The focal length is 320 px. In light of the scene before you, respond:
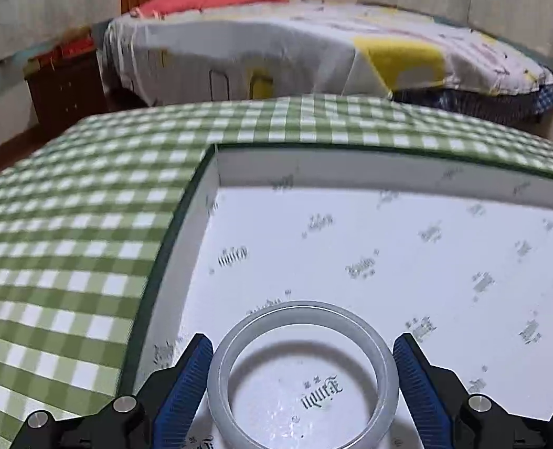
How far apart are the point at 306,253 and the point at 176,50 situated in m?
0.934

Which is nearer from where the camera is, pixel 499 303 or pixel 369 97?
pixel 499 303

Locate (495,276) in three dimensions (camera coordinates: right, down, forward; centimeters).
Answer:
(13.5, 2.9, 16.5)

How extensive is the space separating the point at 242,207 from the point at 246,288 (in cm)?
6.7

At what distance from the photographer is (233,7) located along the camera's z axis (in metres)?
1.498

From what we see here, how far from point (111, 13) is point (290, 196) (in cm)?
222.1

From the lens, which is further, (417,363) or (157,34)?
(157,34)

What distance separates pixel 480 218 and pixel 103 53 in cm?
233.9

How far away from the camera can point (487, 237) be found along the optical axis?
192mm

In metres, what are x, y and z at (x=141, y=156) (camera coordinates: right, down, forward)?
(-0.126, -0.066, 0.282)

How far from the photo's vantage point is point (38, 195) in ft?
0.834

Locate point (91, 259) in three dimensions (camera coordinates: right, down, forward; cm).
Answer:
(-12.2, 2.0, 18.7)

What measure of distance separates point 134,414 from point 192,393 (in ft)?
0.085

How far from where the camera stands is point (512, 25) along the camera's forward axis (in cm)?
103.6

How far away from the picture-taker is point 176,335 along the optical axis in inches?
5.66

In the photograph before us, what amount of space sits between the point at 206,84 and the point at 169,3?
126.9 cm

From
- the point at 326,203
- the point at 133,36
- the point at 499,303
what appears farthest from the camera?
the point at 133,36

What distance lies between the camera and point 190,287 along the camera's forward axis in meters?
0.167

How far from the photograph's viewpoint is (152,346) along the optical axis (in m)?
0.120

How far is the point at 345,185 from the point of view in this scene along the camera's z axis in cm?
23.0

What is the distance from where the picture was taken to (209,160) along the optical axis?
0.210 metres

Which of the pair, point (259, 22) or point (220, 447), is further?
point (259, 22)

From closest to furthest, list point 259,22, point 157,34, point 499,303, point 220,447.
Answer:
point 220,447 < point 499,303 < point 259,22 < point 157,34
